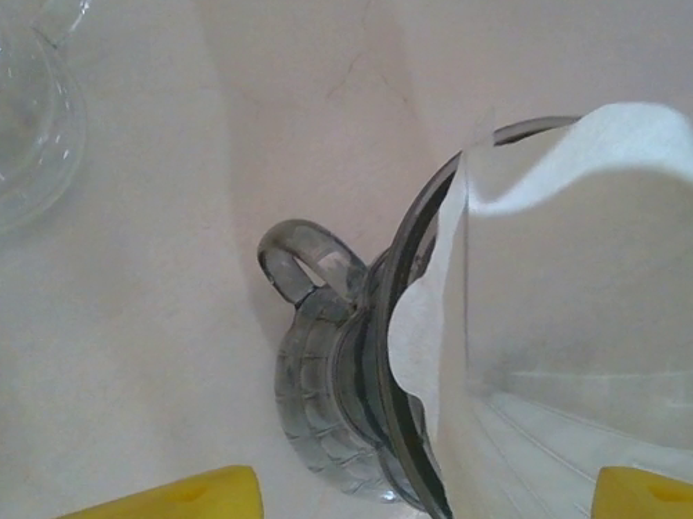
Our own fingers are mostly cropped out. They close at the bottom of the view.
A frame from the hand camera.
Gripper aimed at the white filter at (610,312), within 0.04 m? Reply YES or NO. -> NO
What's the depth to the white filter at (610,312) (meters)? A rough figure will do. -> 0.15 m from the camera.
